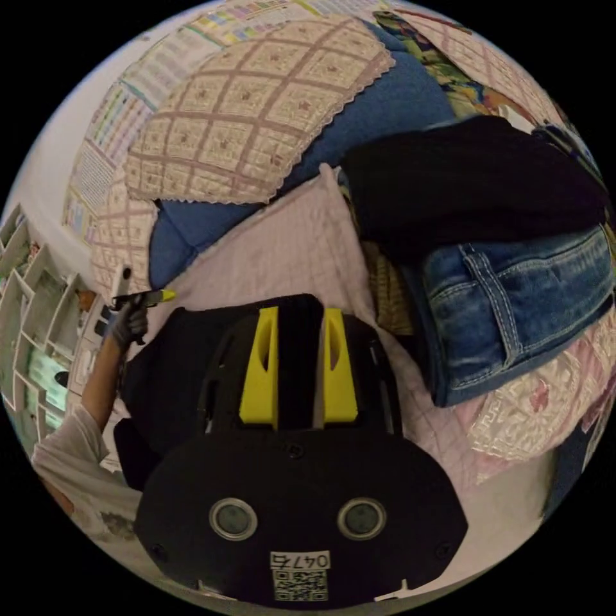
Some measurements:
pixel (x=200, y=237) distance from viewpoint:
56.9 cm
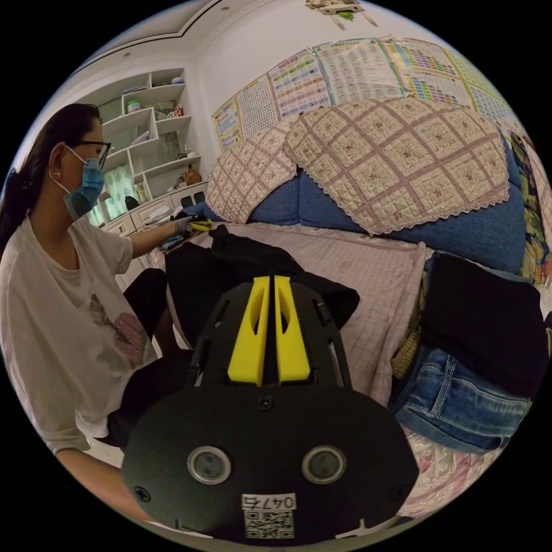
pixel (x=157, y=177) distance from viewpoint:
156.1 cm
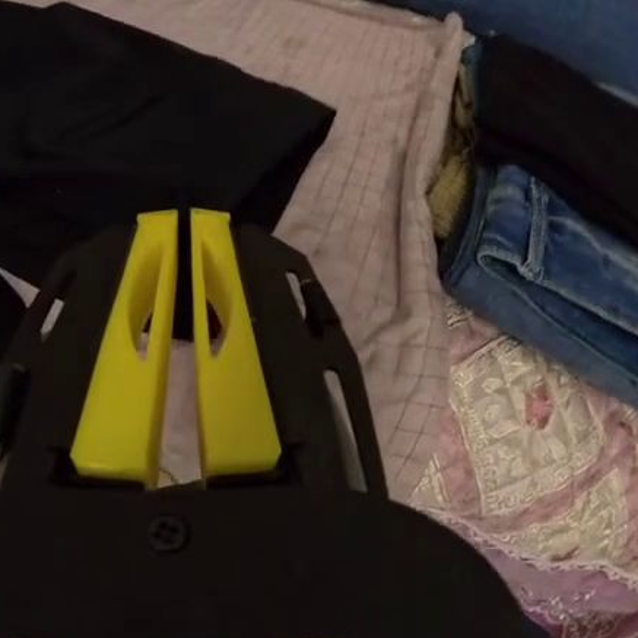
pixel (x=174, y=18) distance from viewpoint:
44.6 cm
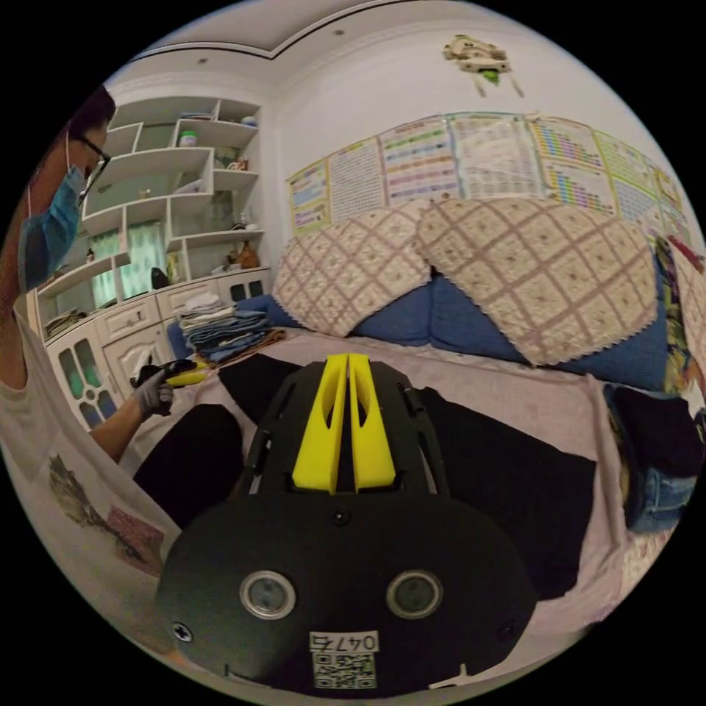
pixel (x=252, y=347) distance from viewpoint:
96.2 cm
